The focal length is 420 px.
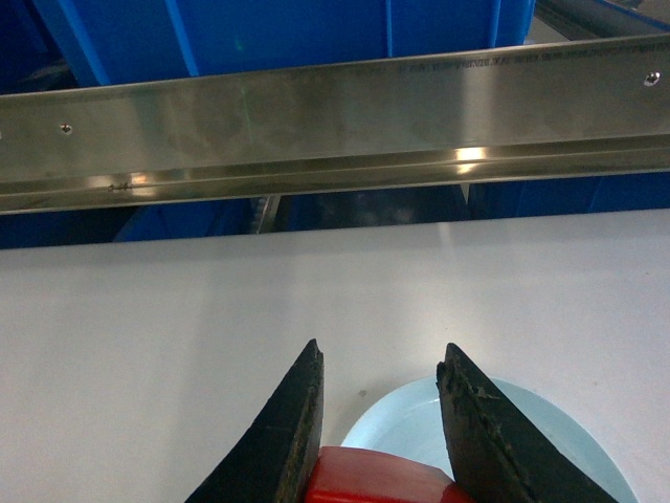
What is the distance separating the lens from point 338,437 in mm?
295

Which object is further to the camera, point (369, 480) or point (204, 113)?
point (204, 113)

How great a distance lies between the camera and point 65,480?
297 millimetres

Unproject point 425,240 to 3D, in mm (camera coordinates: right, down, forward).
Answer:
(83, -20, 413)

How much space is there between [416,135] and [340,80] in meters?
0.069

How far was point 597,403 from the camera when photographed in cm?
29.3

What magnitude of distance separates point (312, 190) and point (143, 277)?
0.669ft

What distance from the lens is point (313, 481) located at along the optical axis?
0.274 ft

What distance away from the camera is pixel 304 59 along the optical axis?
280 mm

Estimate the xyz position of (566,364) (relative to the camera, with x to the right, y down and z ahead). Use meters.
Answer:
(0.171, 0.079, 0.315)

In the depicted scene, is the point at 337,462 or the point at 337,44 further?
the point at 337,44

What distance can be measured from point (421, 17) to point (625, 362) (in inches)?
11.29

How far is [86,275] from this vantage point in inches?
16.94

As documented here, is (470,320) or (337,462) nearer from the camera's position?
(337,462)

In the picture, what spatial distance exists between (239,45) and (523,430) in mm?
285

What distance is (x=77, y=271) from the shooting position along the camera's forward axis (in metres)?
0.434

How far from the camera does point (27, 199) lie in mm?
364
